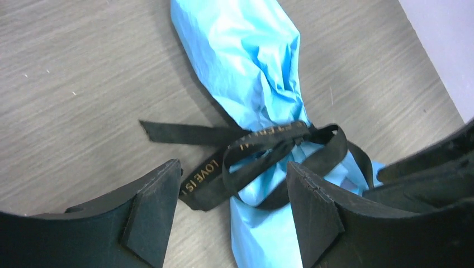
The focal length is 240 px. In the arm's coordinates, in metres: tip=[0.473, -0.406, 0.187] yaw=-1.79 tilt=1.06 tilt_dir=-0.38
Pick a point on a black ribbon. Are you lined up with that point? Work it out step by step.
Black ribbon: at (213, 184)
Where the gripper would land if lowered straight down: (197, 169)
Gap right in the picture ~ 0.009 m
Gap up in the picture ~ -0.016 m
Picture right, in the arm's axes = (cos(yaw), sin(yaw)) = (cos(-1.79), sin(-1.79)) = (-0.217, -0.976)
Picture up, in the arm's axes = (-sin(yaw), cos(yaw)) = (0.976, -0.217)
Move = gap right * picture right + gap up * picture up = 0.009 * (-0.217, -0.976) + (-0.016) * (0.976, -0.217) = (-0.018, -0.005) m
Goal = tip + move = (0.473, -0.406) + (-0.018, -0.005) = (0.455, -0.411) m
Distance to move = sqrt((-0.018)**2 + (-0.005)**2) = 0.019 m
Lined up (within 0.02 m)? 0.019 < 0.02, so yes
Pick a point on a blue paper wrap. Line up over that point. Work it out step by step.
Blue paper wrap: at (239, 34)
Where the gripper would land if lowered straight down: (197, 169)
Gap right in the picture ~ 0.030 m
Gap up in the picture ~ 0.141 m
Picture right, in the arm's axes = (cos(yaw), sin(yaw)) = (cos(-1.79), sin(-1.79)) = (-0.217, -0.976)
Picture up, in the arm's axes = (-sin(yaw), cos(yaw)) = (0.976, -0.217)
Move = gap right * picture right + gap up * picture up = 0.030 * (-0.217, -0.976) + 0.141 * (0.976, -0.217) = (0.131, -0.060) m
Goal = tip + move = (0.473, -0.406) + (0.131, -0.060) = (0.604, -0.466) m
Distance to move = sqrt(0.131**2 + (-0.060)**2) = 0.144 m
Lined up already (within 0.02 m)? 0.144 >= 0.02, so no
